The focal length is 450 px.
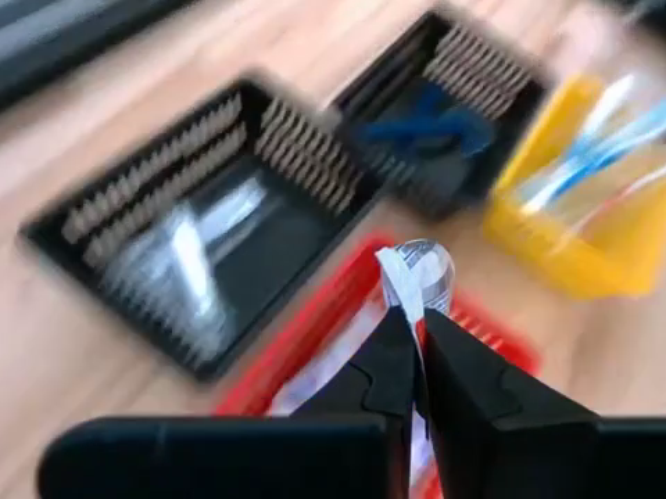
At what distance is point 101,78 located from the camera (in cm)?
32.6

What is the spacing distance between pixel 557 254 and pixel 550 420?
25.8cm

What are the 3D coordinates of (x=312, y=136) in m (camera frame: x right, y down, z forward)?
(-0.012, -0.069, 0.278)

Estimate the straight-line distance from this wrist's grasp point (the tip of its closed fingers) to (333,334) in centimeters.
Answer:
15.8

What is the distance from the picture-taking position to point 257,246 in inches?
11.26

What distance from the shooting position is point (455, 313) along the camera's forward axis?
23.6cm

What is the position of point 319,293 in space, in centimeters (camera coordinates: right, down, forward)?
(-0.6, 2.1, 22.2)

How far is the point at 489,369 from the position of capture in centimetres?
7.0

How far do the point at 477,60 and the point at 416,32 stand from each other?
5.6 centimetres

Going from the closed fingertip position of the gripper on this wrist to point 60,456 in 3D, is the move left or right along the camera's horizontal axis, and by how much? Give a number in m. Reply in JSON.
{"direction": "left", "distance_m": 0.042}

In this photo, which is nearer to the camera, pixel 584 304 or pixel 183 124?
pixel 183 124

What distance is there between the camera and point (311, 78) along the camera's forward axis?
362 millimetres

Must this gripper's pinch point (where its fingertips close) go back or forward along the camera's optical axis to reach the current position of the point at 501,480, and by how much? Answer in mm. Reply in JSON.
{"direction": "back", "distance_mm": 56}

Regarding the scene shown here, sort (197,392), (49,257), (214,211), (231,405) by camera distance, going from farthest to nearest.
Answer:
(214,211), (197,392), (49,257), (231,405)

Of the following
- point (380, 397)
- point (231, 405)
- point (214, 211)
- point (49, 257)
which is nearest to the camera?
point (380, 397)

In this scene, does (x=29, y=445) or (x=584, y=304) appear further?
(x=584, y=304)

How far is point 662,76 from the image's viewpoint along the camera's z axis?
0.462 metres

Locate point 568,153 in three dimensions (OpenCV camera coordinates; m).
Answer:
(0.172, -0.071, 0.313)

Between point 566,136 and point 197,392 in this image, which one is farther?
point 566,136

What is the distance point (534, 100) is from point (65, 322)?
342 millimetres

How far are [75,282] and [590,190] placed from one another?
1.020 ft

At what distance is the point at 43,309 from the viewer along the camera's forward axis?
255 millimetres

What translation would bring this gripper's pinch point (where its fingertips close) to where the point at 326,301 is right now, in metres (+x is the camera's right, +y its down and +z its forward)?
(-0.023, 0.006, 0.124)

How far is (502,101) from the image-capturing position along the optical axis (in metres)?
0.359

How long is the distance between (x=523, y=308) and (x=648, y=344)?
0.103 m

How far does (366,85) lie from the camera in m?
0.307

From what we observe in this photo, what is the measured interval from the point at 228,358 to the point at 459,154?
0.799 ft
